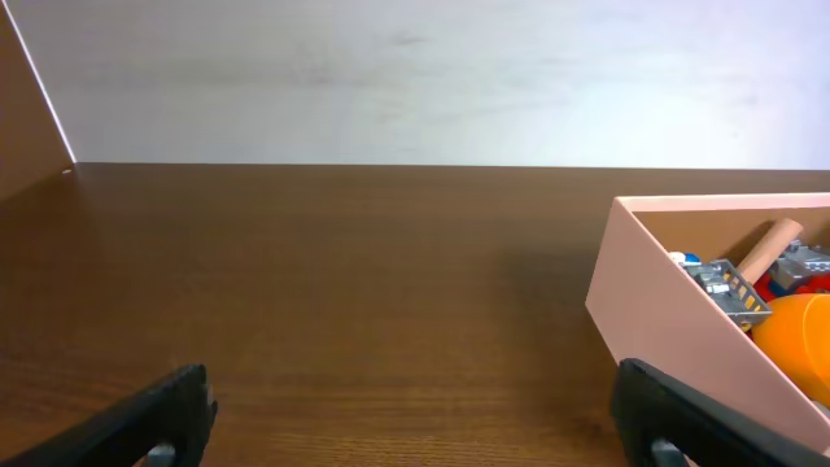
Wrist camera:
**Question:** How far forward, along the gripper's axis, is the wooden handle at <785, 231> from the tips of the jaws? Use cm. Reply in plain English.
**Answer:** Around 20.2cm forward.

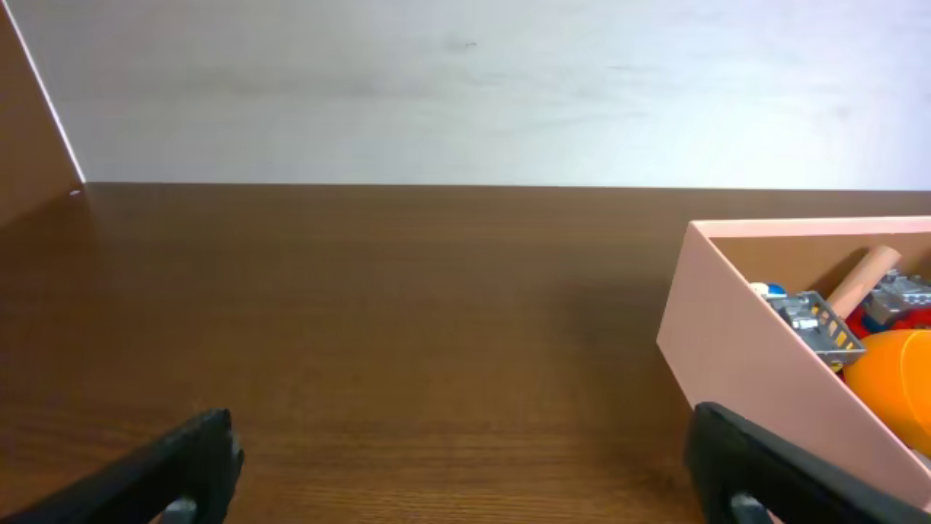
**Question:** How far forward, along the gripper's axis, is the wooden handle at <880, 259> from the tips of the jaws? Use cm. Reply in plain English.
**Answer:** Around 20.1cm forward.

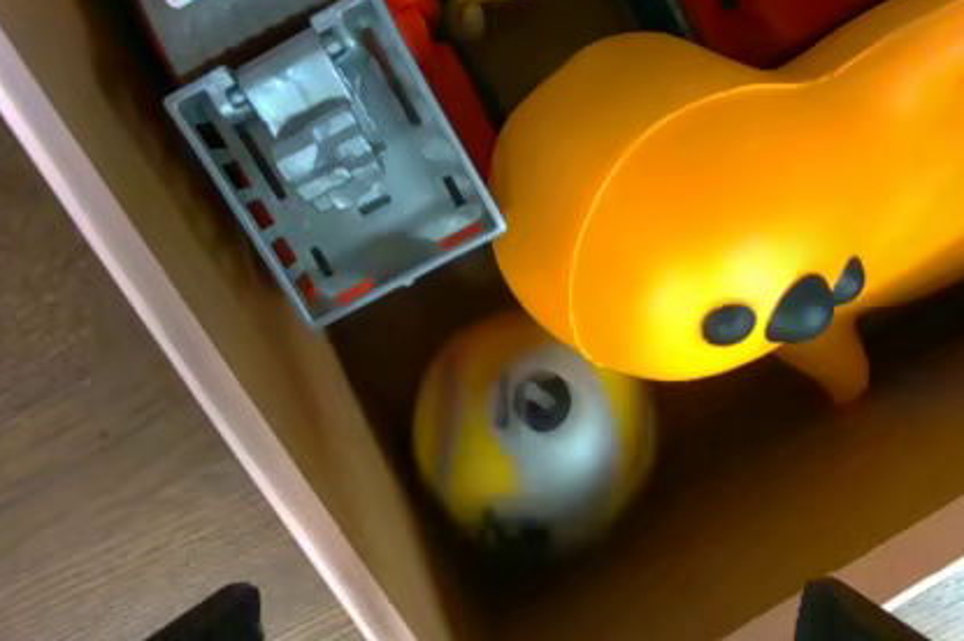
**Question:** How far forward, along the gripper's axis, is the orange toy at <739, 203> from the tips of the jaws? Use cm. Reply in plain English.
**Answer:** Around 5.0cm forward.

